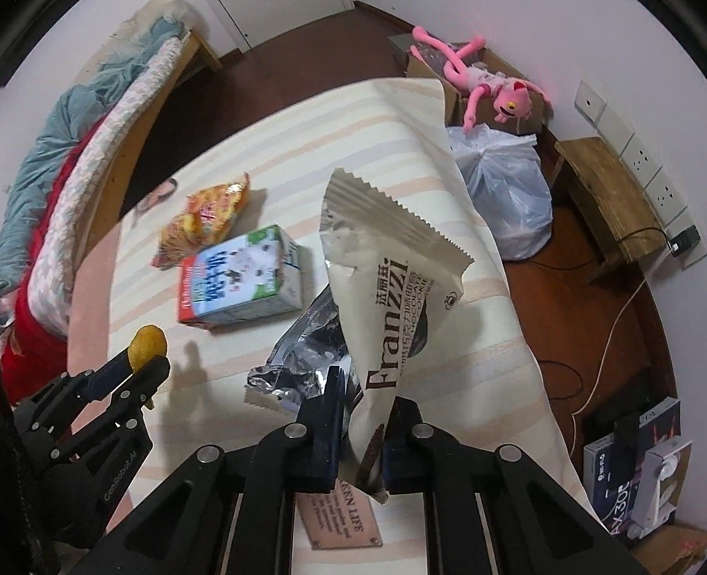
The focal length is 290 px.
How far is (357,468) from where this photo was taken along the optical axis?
0.251ft

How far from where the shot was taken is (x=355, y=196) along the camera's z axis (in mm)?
78

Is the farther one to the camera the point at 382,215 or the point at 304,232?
the point at 304,232

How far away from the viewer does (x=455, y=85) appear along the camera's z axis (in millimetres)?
584

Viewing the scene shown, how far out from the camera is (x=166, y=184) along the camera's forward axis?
0.288 metres

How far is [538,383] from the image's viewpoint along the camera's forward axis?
0.442 feet

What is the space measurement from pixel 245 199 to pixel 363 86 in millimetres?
173

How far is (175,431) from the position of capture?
0.584ft

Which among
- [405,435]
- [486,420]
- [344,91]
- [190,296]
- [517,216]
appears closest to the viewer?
[405,435]

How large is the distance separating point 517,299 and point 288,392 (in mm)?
565

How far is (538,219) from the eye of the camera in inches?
19.92

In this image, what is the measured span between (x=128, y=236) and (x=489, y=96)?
0.730 m

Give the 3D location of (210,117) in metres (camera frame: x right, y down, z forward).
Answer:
(-0.754, -0.908, 1.179)

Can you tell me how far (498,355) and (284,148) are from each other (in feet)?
0.793

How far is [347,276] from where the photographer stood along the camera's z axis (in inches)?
3.03

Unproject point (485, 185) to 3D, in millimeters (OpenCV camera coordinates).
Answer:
(282, -223, 540)

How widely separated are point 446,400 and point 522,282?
0.522m

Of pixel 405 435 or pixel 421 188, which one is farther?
pixel 421 188

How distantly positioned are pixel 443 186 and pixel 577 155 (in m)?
0.464

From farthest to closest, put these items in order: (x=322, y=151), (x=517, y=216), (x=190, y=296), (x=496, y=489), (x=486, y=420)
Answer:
(x=517, y=216) > (x=322, y=151) > (x=190, y=296) > (x=486, y=420) > (x=496, y=489)

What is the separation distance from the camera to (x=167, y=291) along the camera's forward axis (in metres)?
0.225

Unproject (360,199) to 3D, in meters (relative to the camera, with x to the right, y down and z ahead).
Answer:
(0.002, -0.025, 0.079)

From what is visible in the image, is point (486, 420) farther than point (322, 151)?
No
